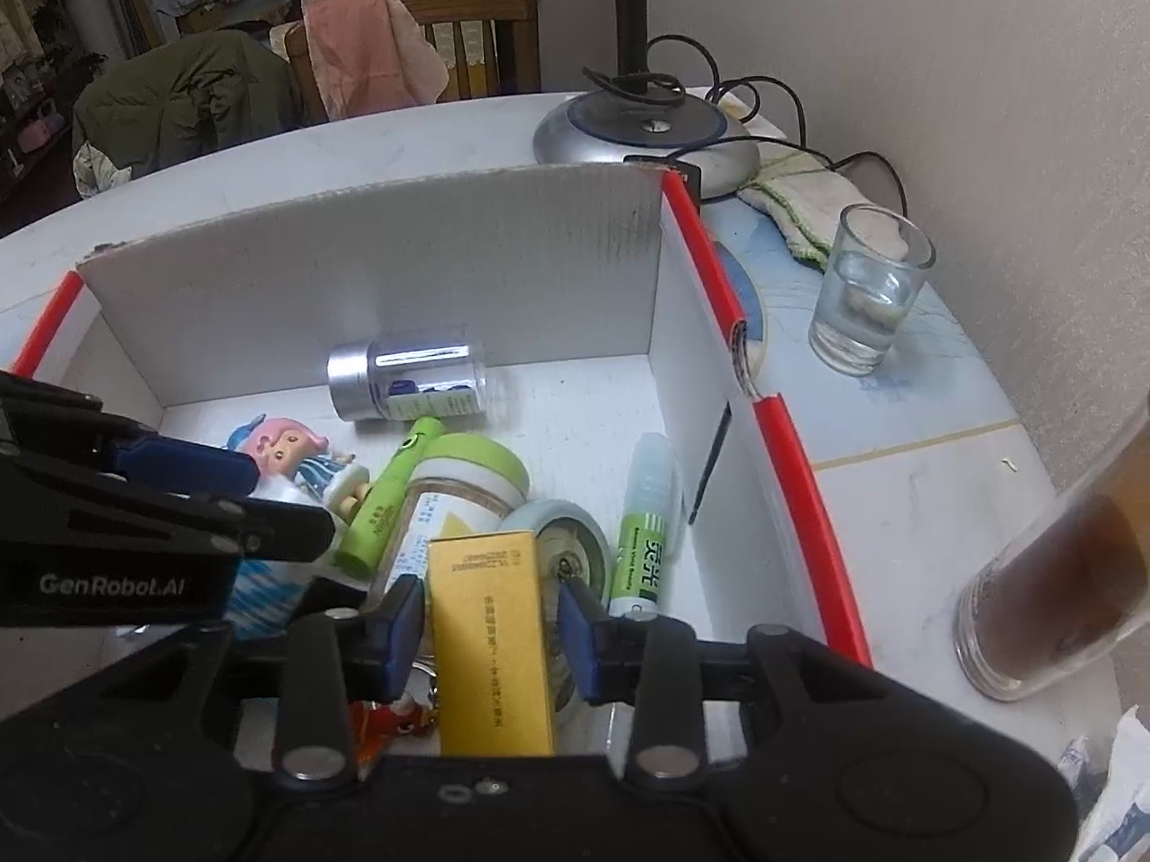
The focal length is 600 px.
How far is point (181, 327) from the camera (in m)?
0.265
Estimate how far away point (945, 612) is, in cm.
20.2
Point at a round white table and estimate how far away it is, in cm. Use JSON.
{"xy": [386, 143], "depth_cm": 47.3}
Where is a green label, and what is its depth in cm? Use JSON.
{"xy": [647, 521], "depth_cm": 22.8}
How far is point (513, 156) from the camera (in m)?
0.437
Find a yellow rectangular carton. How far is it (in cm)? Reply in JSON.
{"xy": [490, 642], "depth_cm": 13.8}
